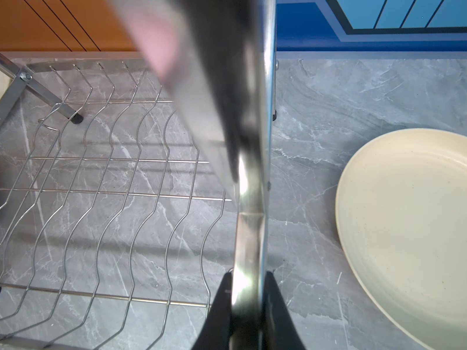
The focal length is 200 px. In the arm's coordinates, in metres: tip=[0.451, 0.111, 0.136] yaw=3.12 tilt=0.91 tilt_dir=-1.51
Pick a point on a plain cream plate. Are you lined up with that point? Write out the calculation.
Plain cream plate: at (435, 206)
Spot straight below the gripper: (246, 281)
Error right in the picture ≈ 0.188 m
Error up in the picture ≈ 0.059 m
Picture right, in the arm's axes = (cos(yaw), sin(yaw)) = (cos(3.12), sin(3.12)) = (-1.000, 0.022)
Picture up, in the arm's axes = (-sin(yaw), cos(yaw)) = (-0.022, -1.000)
Move = error right * picture right + error up * picture up = 0.188 * (-1.000, 0.022) + 0.059 * (-0.022, -1.000) = (-0.189, -0.055) m
Target = tip + move = (0.451, 0.111) + (-0.189, -0.055) = (0.262, 0.056) m
Distance to move = sqrt((-0.189)^2 + (-0.055)^2) = 0.197 m
Lined up (within 0.02 m)? 0.197 >= 0.02, so no
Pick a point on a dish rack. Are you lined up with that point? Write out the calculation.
Dish rack: at (104, 253)
Spot straight below the gripper: (246, 281)
Error right in the picture ≈ -0.182 m
Error up in the picture ≈ 0.022 m
Picture right, in the arm's axes = (cos(yaw), sin(yaw)) = (cos(3.12), sin(3.12)) = (-1.000, 0.022)
Picture up, in the arm's axes = (-sin(yaw), cos(yaw)) = (-0.022, -1.000)
Move = error right * picture right + error up * picture up = -0.182 * (-1.000, 0.022) + 0.022 * (-0.022, -1.000) = (0.182, -0.026) m
Target = tip + move = (0.451, 0.111) + (0.182, -0.026) = (0.633, 0.085) m
Distance to move = sqrt(0.182^2 + (-0.026)^2) = 0.184 m
Lined up (within 0.02 m)? 0.184 >= 0.02, so no
